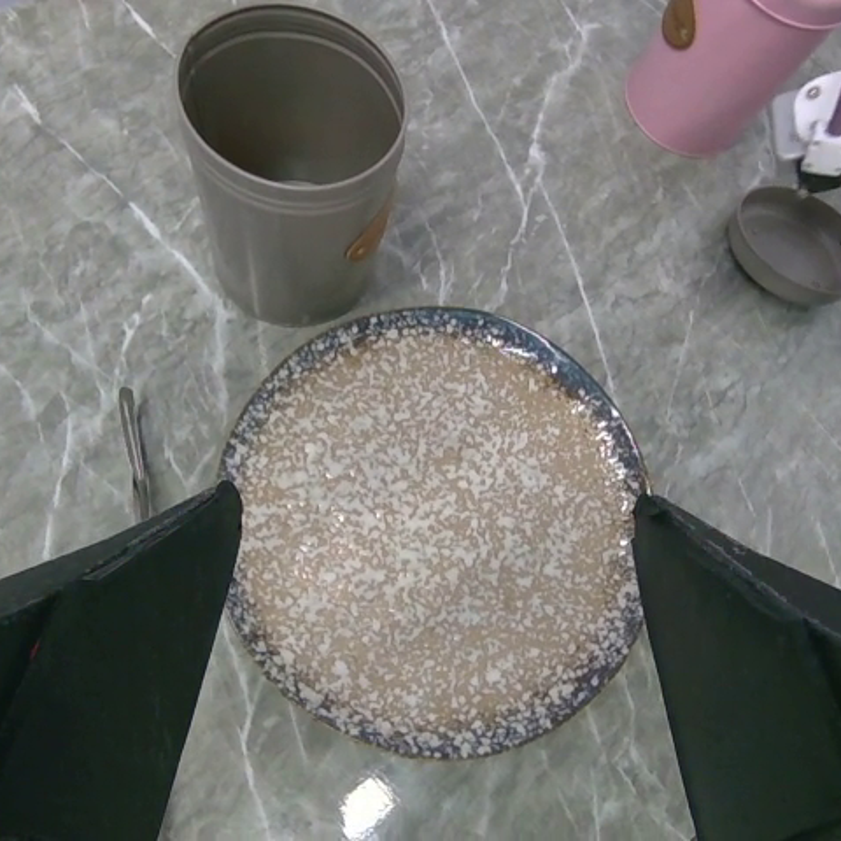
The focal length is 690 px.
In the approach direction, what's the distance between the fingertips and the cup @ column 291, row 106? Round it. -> 0.30 metres
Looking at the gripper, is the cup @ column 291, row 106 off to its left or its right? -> left
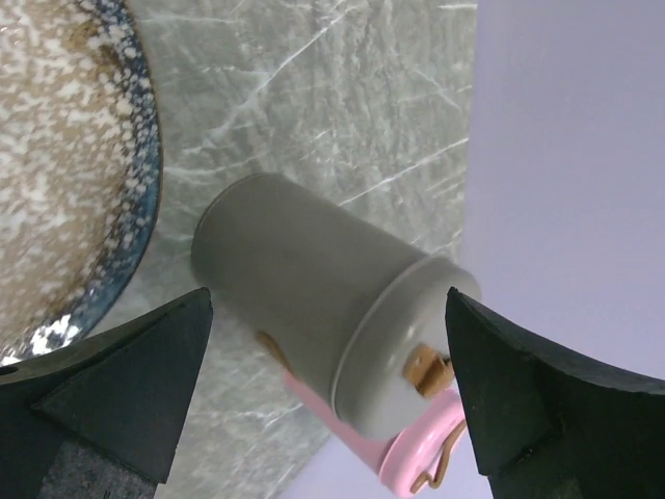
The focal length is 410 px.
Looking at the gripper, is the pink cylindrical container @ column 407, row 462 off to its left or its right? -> right
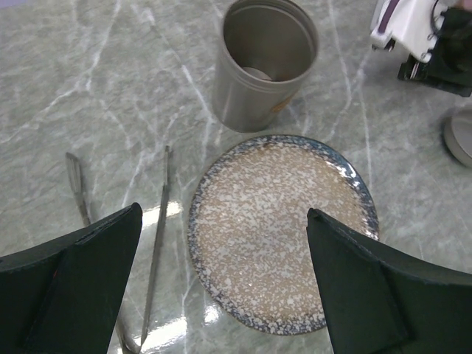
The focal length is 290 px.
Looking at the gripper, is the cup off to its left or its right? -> right
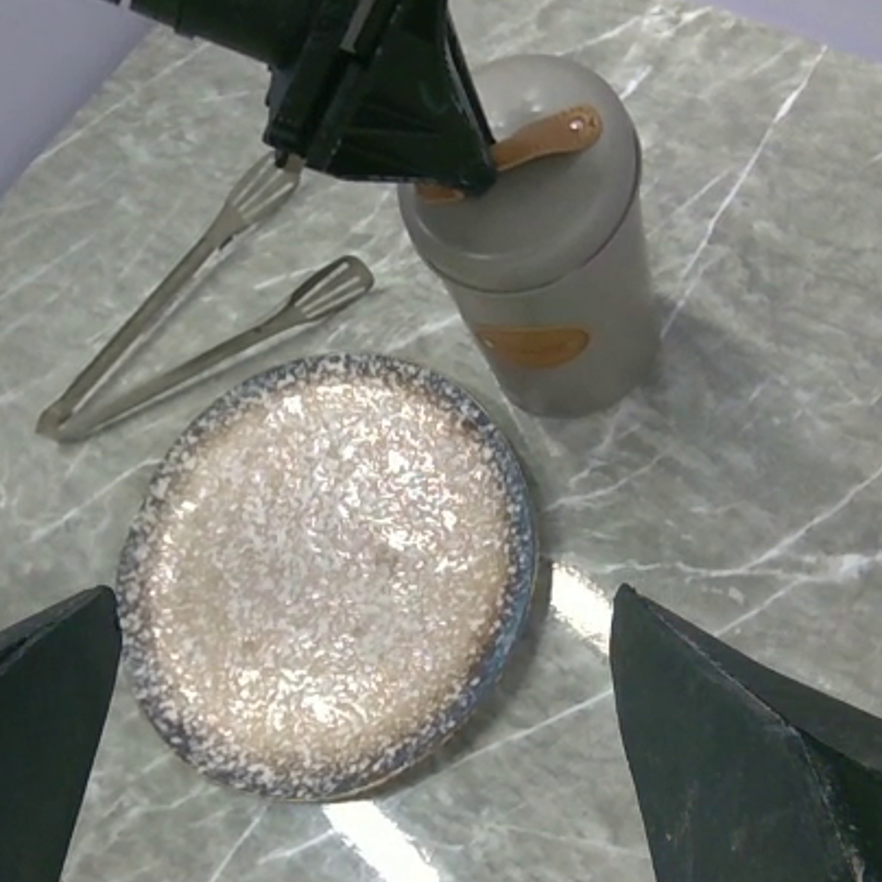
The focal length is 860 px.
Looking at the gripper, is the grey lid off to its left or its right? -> right
